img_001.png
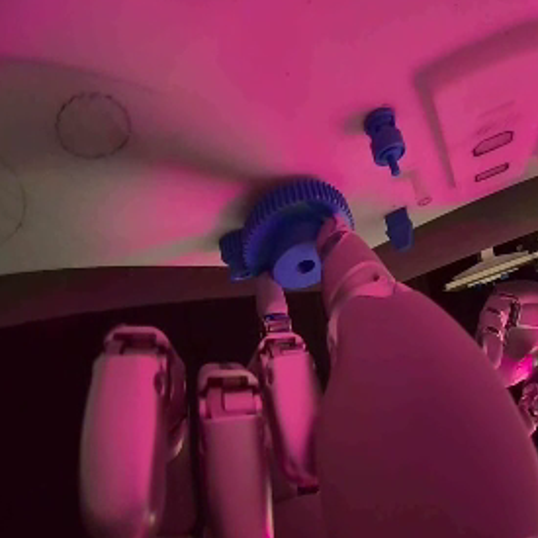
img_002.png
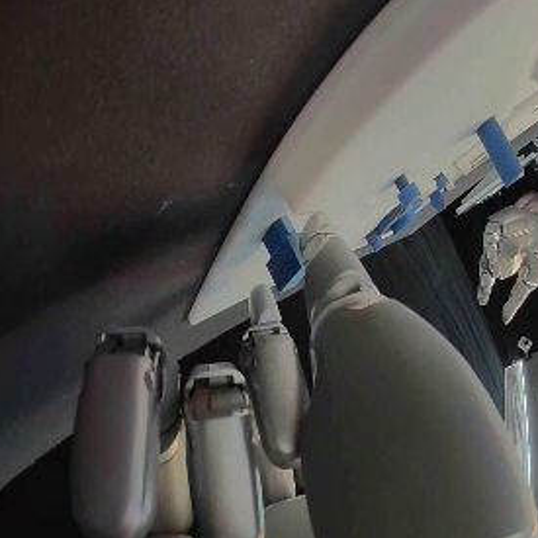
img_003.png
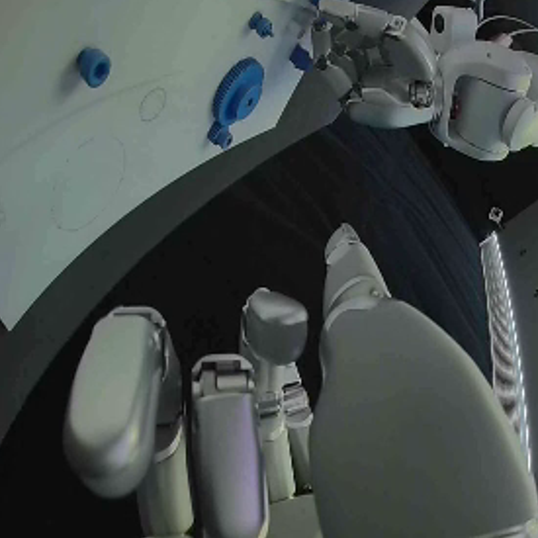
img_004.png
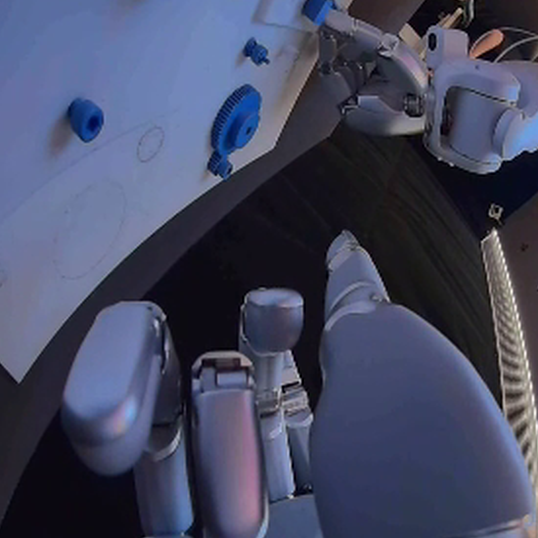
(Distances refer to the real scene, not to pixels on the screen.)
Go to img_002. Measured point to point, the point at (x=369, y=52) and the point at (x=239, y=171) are 5.8 centimetres apart.
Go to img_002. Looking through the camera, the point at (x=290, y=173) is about 10.7 centimetres away.
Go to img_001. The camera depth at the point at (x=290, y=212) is 13.1 centimetres.
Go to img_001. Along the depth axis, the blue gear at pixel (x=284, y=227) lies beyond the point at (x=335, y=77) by 5.6 centimetres.
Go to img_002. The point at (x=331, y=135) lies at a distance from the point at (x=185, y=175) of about 5.2 centimetres.
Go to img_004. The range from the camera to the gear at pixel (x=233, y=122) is 24.8 centimetres.
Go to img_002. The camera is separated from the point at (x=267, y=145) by 10.3 centimetres.
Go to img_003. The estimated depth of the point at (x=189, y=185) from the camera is 34.3 centimetres.
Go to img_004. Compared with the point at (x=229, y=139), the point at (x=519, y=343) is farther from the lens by 102.9 centimetres.
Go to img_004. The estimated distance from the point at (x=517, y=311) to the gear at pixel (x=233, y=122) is 232.1 centimetres.
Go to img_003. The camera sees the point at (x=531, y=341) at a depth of 120.7 centimetres.
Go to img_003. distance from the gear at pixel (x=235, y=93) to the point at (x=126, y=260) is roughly 20.0 centimetres
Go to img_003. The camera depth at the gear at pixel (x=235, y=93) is 24.7 centimetres.
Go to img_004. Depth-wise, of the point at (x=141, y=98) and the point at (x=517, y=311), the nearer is the point at (x=141, y=98).
